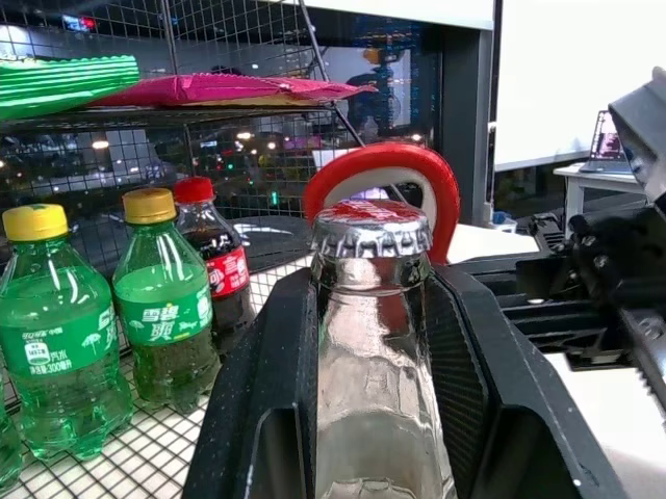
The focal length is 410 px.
please estimate depth for the point at column 62, row 361
Reply in plain English. The point at column 62, row 361 sits 23.2 cm from the camera.
please estimate depth for the point at column 171, row 480
Reply in plain English. The point at column 171, row 480 sits 24.1 cm from the camera.
please estimate depth for the point at column 263, row 266
Reply in plain English. The point at column 263, row 266 sits 54.9 cm from the camera.
please estimate depth for the point at column 427, row 318
Reply in plain English. The point at column 427, row 318 sits 10.0 cm from the camera.
please estimate depth for the point at column 396, row 211
Reply in plain English. The point at column 396, row 211 sits 9.7 cm from the camera.
please estimate depth for the point at column 200, row 290
Reply in plain English. The point at column 200, row 290 sits 28.1 cm from the camera.
Guess how far the point at column 165, row 437 is from the lens. Reply in plain English. The z-distance from the camera to the point at column 165, row 437 is 27.7 cm.
